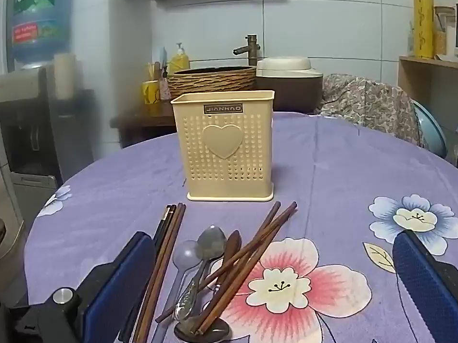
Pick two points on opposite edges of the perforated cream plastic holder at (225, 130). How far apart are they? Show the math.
Actual size ≈ 13.2 cm
Edge pixels: (180, 145), (271, 145)
Size in the image = 271 - 180 = 91 px
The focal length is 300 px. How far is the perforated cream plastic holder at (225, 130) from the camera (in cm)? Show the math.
Distance = focal length · actual size / size in the image = 300 · 13.2 / 91 = 43.5 cm
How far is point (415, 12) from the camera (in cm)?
115.1
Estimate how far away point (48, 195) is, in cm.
91.7
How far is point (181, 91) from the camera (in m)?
1.069
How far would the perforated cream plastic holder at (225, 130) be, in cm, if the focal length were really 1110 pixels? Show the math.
Distance = focal length · actual size / size in the image = 1110 · 13.2 / 91 = 161.0 cm
